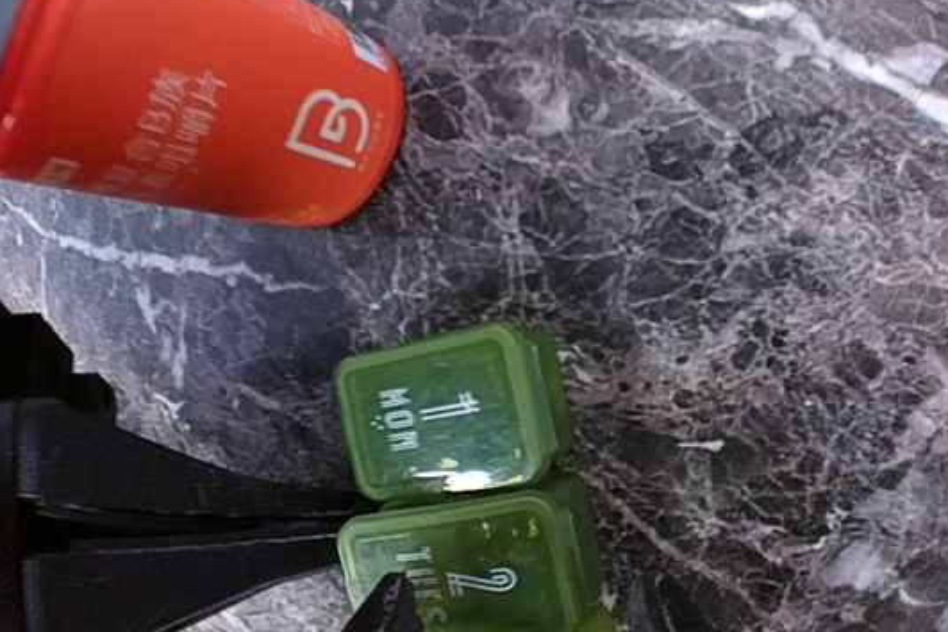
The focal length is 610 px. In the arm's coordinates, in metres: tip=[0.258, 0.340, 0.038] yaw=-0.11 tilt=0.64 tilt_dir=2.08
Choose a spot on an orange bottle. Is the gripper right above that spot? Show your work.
Orange bottle: at (145, 70)
Going straight down, the gripper lands at: (526, 601)
Offset right in the image: about -0.045 m
Offset up in the image: about 0.086 m
Image right, in the arm's axes = (cos(yaw), sin(yaw)) = (cos(-0.11), sin(-0.11)) = (0.994, -0.110)
Image up, in the arm's axes = (-sin(yaw), cos(yaw)) = (0.110, 0.994)
Move = offset right * image right + offset up * image up = -0.045 * (0.994, -0.110) + 0.086 * (0.110, 0.994) = (-0.035, 0.090) m
Goal = tip + move = (0.258, 0.340) + (-0.035, 0.090) = (0.223, 0.430) m
Distance to move = sqrt((-0.035)^2 + 0.090^2) = 0.097 m
Lined up (within 0.02 m)? 0.097 >= 0.02, so no
